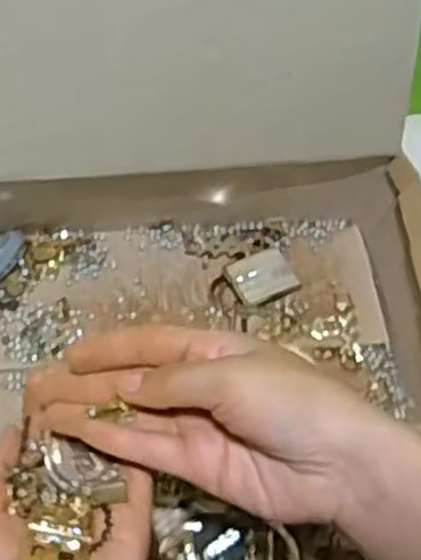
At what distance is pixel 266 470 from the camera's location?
1.150ft

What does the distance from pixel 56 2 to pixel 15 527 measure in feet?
0.95

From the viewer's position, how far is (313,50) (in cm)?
50.7

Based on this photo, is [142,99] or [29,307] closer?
[142,99]

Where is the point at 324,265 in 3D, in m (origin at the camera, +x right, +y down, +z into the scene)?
(0.085, -0.012, 0.626)

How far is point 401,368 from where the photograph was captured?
0.59 meters

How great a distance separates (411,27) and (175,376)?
0.28 meters

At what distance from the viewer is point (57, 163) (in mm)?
527

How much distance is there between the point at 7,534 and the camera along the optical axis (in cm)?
35.9

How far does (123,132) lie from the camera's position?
0.53 metres

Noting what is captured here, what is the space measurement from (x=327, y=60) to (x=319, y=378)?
247 mm

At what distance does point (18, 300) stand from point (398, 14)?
0.32 metres

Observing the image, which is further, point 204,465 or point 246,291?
point 246,291

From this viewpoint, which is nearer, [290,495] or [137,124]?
[290,495]

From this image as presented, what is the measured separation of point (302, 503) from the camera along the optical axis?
0.34 metres

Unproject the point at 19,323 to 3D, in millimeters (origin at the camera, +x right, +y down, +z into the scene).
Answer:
(-134, 30, 585)

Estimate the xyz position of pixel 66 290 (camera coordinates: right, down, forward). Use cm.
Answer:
(-10.4, 0.7, 60.1)

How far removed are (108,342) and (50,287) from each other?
240 mm

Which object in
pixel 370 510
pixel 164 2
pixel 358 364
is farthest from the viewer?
pixel 358 364

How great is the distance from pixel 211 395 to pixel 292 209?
1.091 feet

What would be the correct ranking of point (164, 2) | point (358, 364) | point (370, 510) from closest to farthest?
point (370, 510) → point (164, 2) → point (358, 364)

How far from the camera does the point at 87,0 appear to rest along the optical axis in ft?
1.56

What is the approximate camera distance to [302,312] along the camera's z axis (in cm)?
59.8
